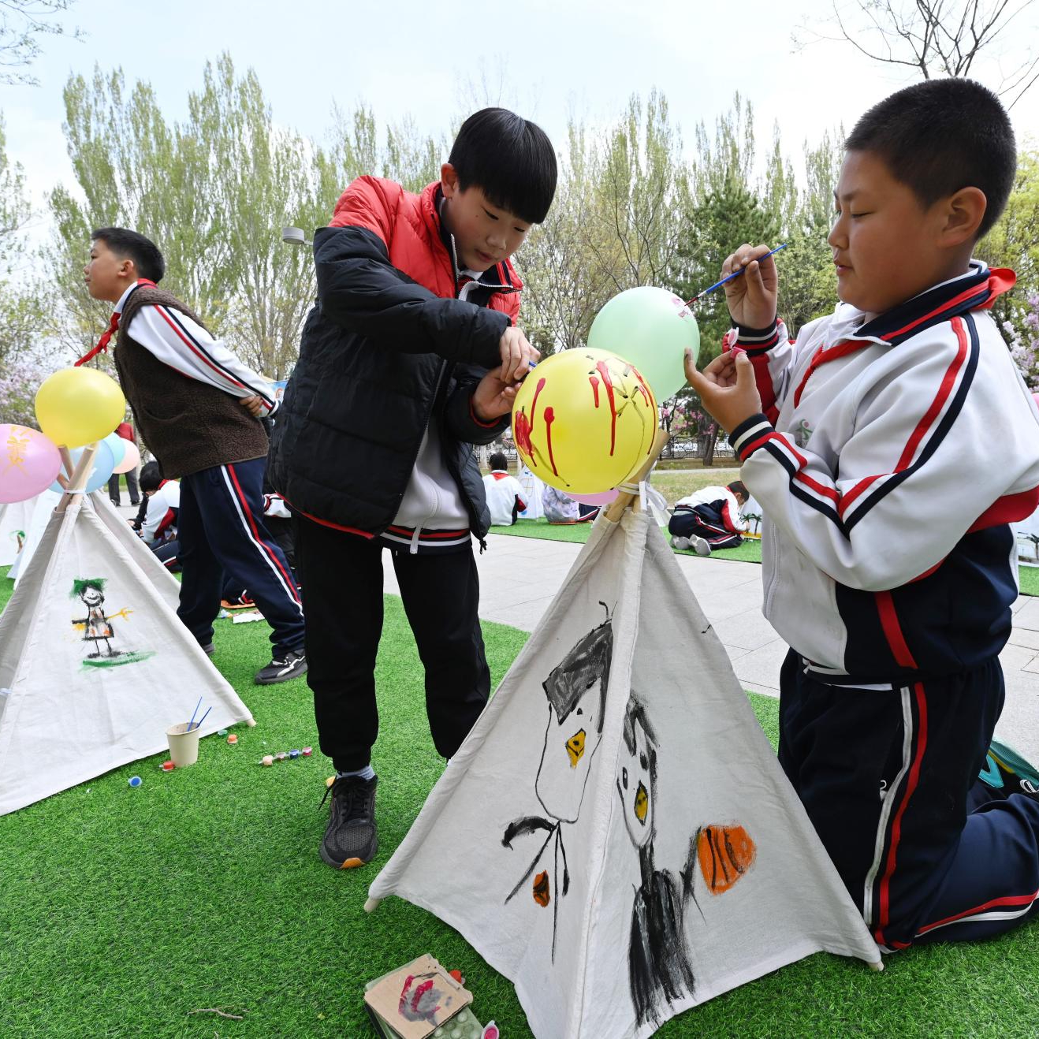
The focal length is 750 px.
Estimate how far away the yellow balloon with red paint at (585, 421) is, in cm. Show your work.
Edge pixels: (583, 347), (583, 495)
Physical span ≈ 25.3 cm
Span in the image = 495 − 347 = 148 px
Depth = focal length × physical span / span in the image = 750 × 25.3 / 148 = 128.2 cm
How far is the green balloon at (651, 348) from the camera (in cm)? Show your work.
Edge pixels: (598, 312), (685, 382)
Physical span ≈ 25.3 cm
Span in the image = √((685 − 598)² + (382 − 312)²) = 112 px
Depth = focal length × physical span / span in the image = 750 × 25.3 / 112 = 169.4 cm
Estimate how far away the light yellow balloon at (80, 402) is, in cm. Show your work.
Edge pixels: (34, 406), (126, 406)
Physical span ≈ 33.7 cm
Span in the image = 126 − 34 = 92 px
Depth = focal length × physical span / span in the image = 750 × 33.7 / 92 = 274.7 cm
